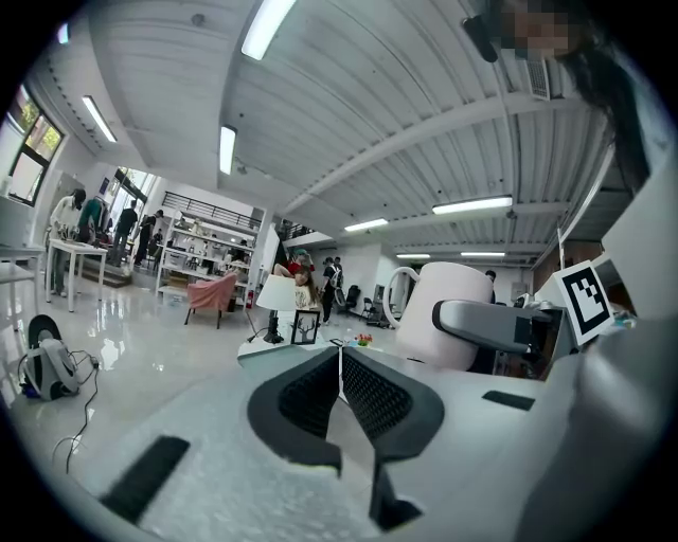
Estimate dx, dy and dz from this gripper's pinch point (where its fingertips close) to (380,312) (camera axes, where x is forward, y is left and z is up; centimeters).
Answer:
(501.8, -138.9, -138.3)

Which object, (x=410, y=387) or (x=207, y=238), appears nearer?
(x=410, y=387)

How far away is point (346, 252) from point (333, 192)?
10.431 feet

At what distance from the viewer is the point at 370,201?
3.198m

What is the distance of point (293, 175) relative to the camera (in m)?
2.700

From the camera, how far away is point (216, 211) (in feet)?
11.592

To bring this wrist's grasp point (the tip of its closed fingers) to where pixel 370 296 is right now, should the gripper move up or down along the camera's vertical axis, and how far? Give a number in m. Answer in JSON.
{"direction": "down", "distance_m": 0.859}

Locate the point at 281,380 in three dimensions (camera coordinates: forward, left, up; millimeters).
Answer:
(63, 27, -51)

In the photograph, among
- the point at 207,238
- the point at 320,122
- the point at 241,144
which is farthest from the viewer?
the point at 207,238

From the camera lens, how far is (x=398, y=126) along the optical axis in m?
1.385

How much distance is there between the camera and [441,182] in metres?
2.101

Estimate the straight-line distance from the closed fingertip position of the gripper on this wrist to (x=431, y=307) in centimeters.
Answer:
8.3

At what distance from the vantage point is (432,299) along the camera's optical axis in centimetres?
13.6

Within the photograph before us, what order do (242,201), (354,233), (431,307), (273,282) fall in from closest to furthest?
1. (431,307)
2. (273,282)
3. (242,201)
4. (354,233)

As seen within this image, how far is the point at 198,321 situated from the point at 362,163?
11.202 feet

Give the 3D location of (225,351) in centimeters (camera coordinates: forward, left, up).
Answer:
(148.3, 129.7, -94.2)

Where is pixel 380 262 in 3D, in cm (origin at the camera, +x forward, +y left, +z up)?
(531.7, -142.5, 26.4)

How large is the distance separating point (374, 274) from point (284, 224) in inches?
170.91

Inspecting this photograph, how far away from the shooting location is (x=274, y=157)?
2224 mm

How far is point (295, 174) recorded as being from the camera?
2661 millimetres

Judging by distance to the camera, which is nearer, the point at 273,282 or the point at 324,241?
the point at 273,282

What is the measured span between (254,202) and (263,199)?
9.77 inches

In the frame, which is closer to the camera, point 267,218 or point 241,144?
point 241,144

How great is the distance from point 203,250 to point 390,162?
3908 millimetres

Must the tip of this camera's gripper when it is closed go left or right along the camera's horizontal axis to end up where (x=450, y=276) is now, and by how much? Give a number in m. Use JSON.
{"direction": "right", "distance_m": 0.095}

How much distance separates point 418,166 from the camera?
1935 millimetres

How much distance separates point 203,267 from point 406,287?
630.7cm
